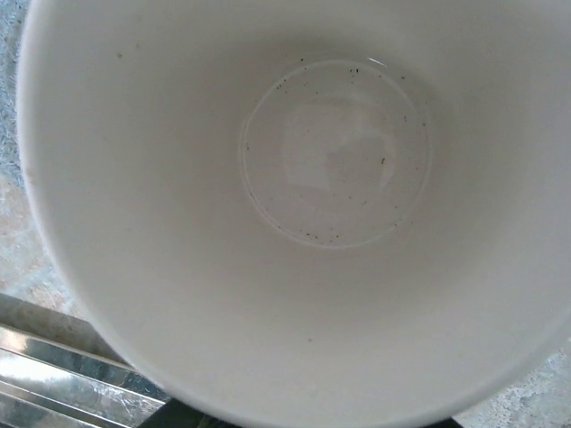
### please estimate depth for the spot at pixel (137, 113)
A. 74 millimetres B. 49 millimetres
A

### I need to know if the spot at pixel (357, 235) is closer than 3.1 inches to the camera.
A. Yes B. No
B

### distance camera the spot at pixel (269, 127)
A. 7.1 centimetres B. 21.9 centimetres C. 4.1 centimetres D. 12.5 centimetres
D

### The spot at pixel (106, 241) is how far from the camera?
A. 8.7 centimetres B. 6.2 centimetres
B

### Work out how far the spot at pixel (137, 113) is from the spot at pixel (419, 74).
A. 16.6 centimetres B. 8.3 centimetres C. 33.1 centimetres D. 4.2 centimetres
B

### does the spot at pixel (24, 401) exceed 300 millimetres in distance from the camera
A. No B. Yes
A

